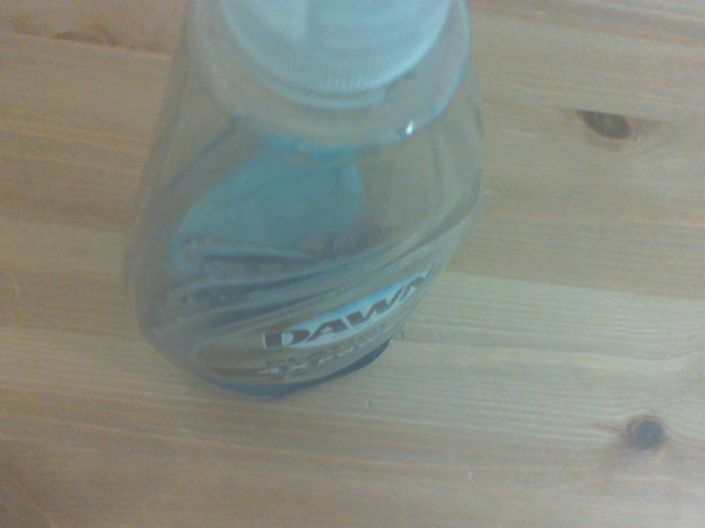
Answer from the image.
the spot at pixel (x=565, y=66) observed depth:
35 centimetres
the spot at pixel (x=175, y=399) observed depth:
29 centimetres
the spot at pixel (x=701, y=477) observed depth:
30 centimetres
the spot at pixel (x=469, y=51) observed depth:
34 centimetres
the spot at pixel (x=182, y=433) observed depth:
29 centimetres
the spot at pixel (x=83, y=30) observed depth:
33 centimetres
